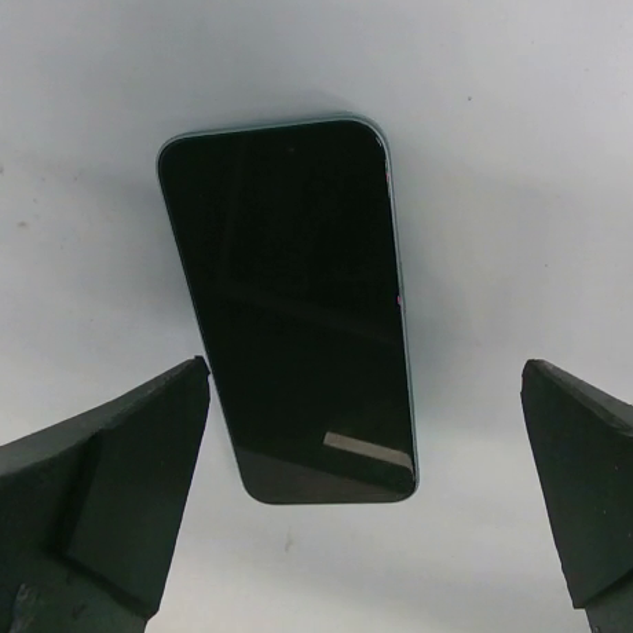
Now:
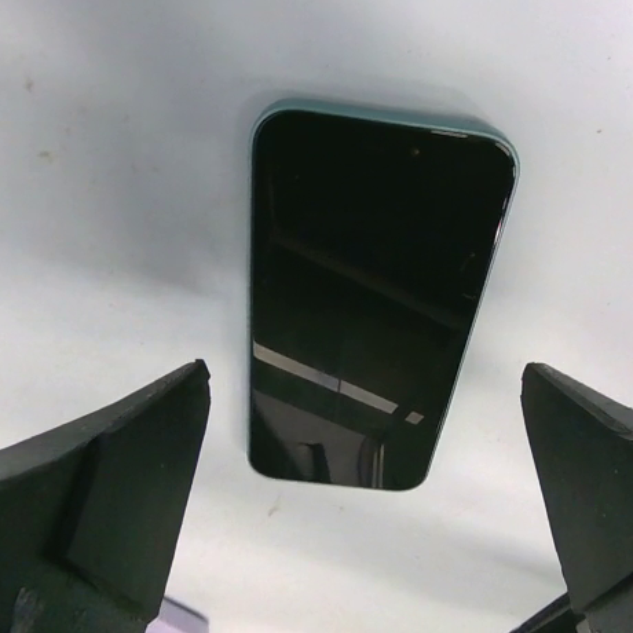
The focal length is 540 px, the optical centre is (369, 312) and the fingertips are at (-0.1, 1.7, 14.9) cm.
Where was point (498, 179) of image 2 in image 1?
[371, 154]
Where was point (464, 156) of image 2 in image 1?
[333, 142]
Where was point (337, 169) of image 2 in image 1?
[232, 182]
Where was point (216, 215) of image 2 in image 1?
[160, 249]
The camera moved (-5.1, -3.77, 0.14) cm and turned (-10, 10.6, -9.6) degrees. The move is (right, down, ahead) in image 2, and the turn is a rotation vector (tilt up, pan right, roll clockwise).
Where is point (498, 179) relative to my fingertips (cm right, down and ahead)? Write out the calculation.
Same point in image 1: (371, 154)
Lens distortion: small
Corrected for the turn = (371, 154) rotated by (10, -10.6, 9.6) degrees = (304, 37)
Parallax in x = 304 - 498 = -194 px
Pixels from centre = 304 - 369 = -65 px
Depth = (focal length · move right - pixels from centre · move ahead) / parallax = (540 · (-5.1) - (-65) · 0.14) / (-194) = (-2754 - (-9.1)) / (-194) = -2744.9 / (-194) = 14.1 cm
Right of the camera = (x - centre x) · depth / focal length = (498 - 369) · 14.1 / 540 = 3.4 cm
Down from the camera = (y - centre y) · depth / focal length = (179 - 312) · 14.1 / 540 = -3.5 cm
From the fingertips = (right, down, depth) - fingertips = (3.4, -3.5, 14.1) - (-0.1, 1.7, 14.9) = (3.5, -5.2, -0.8) cm
Between the fingers? no
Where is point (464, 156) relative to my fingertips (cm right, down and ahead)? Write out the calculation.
Same point in image 1: (333, 142)
Lens distortion: small
Corrected for the turn = (333, 142) rotated by (10, -10.6, 9.6) degrees = (264, 12)
Parallax in x = 264 - 464 = -200 px
Pixels from centre = 264 - 369 = -105 px
Depth = (focal length · move right - pixels from centre · move ahead) / parallax = (540 · (-5.1) - (-105) · 0.14) / (-200) = (-2754 - (-14.7)) / (-200) = -2739.3 / (-200) = 13.7 cm
Right of the camera = (x - centre x) · depth / focal length = (464 - 369) · 13.7 / 540 = 2.4 cm
Down from the camera = (y - centre y) · depth / focal length = (156 - 312) · 13.7 / 540 = -4.0 cm
From the fingertips = (right, down, depth) - fingertips = (2.4, -4.0, 13.7) - (-0.1, 1.7, 14.9) = (2.5, -5.7, -1.2) cm
Between the fingers? no
